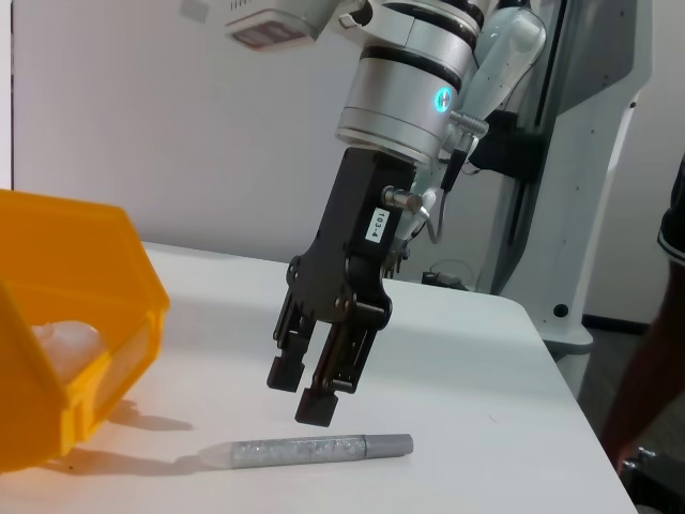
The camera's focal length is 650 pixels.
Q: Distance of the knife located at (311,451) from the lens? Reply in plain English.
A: About 0.386m from the camera.
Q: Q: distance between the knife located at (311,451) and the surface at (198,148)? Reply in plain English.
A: Best guess: 0.466m.
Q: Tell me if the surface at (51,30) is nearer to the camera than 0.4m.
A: No.
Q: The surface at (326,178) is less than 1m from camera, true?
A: Yes.
